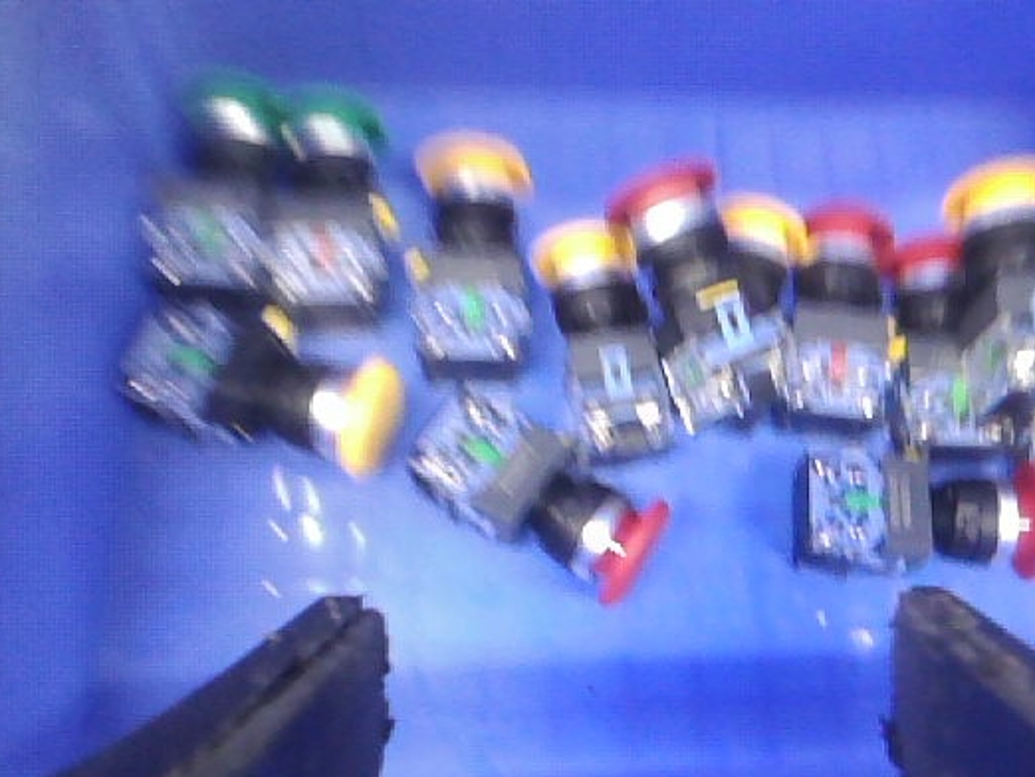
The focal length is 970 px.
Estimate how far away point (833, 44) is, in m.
0.355
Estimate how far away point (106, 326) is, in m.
0.286
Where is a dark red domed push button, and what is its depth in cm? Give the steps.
Position in the image: (637, 534)
Edges: (599, 598), (657, 501)
Size in the image = sqrt((657 - 599)**2 + (598 - 501)**2) = 113 px
True size ~ 3.5 cm
Distance from the camera = focal length * true size / size in the image = 970 * 3.5 / 113 = 30.0 cm
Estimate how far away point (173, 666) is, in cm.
29.1
